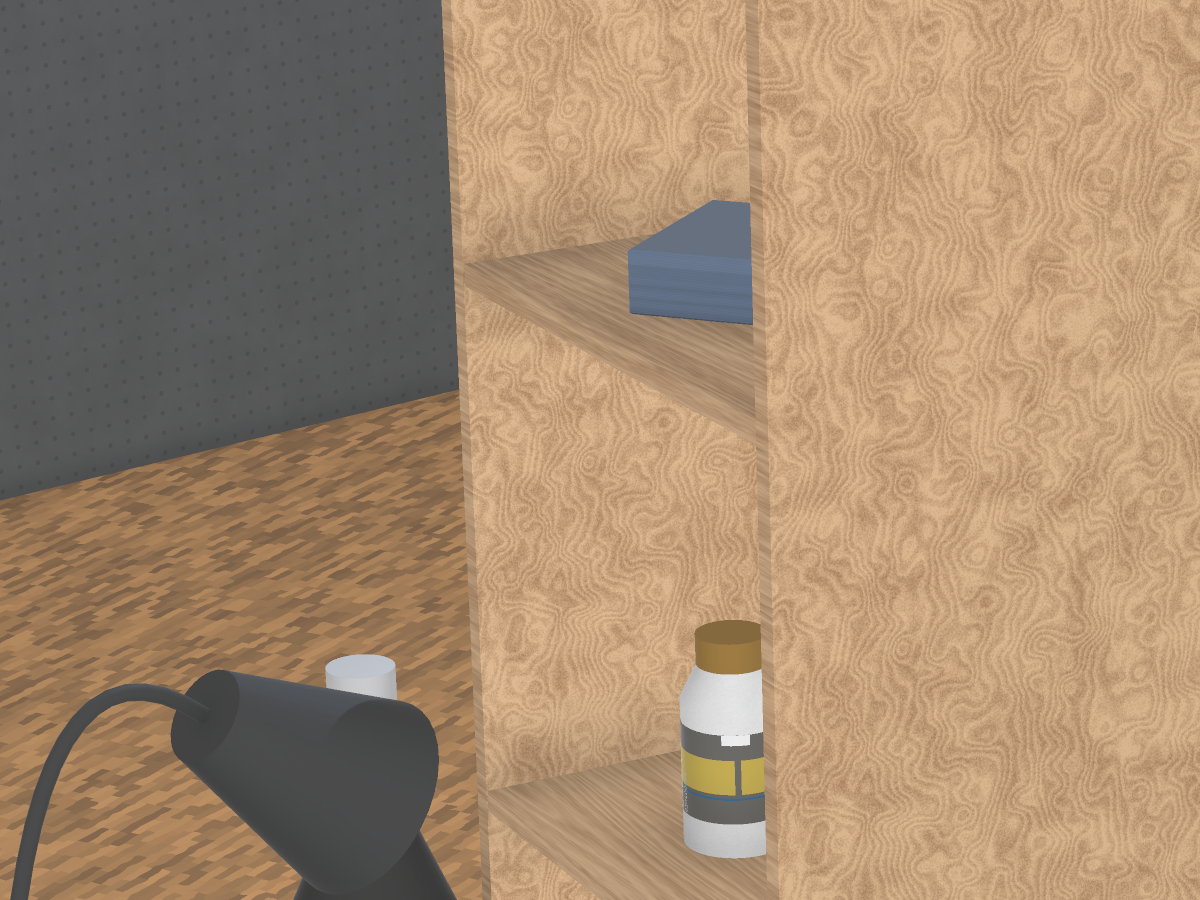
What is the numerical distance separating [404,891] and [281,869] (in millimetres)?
2195

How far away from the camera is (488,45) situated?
179.3 cm

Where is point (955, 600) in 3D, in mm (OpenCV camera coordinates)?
(133, 56, 1638)

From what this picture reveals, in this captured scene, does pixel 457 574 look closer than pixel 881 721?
No

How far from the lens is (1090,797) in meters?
1.689

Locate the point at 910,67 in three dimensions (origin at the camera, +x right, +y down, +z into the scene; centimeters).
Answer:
(11.1, -13.7, 156.9)

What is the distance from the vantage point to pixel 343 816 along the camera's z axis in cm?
175.7

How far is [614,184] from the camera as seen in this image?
183.6cm

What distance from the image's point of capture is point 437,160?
541.7cm

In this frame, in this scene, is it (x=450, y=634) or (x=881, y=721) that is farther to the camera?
(x=450, y=634)

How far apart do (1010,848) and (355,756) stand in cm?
26.9

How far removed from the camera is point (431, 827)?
413.9 centimetres

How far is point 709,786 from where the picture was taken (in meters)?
1.798

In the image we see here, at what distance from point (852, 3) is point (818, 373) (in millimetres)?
135

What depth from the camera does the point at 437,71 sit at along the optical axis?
538.7 cm

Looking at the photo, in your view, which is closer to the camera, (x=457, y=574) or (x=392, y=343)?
(x=457, y=574)

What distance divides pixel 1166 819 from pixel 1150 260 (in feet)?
0.745
